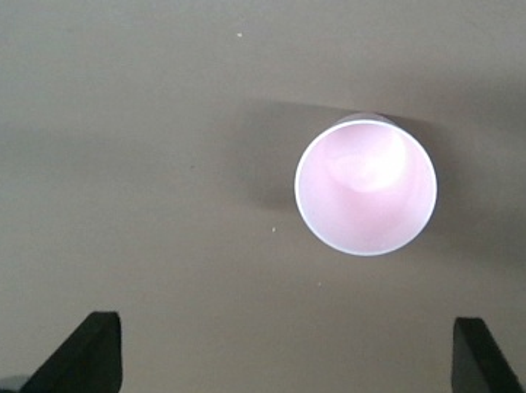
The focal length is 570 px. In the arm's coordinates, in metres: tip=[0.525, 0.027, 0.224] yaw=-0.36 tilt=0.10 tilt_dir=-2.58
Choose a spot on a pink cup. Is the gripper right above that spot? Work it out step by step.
Pink cup: pixel (366, 175)
Going straight down, the gripper lands at: (329, 167)
Gap right in the picture ≈ 0.025 m
Gap up in the picture ≈ -0.007 m
Picture right, in the arm's axes = (cos(yaw), sin(yaw)) = (cos(-0.36), sin(-0.36)) = (0.936, -0.352)
Picture up, in the arm's axes = (-sin(yaw), cos(yaw)) = (0.352, 0.936)
Move = gap right · picture right + gap up · picture up = 0.025 · (0.936, -0.352) + (-0.007) · (0.352, 0.936) = (0.021, -0.015) m
Goal = tip + move = (0.525, 0.027) + (0.021, -0.015) = (0.546, 0.012) m
Length of the move = √(0.021² + (-0.015)²) = 0.026 m
Lined up (within 0.02 m)? 0.026 ≥ 0.02, so no
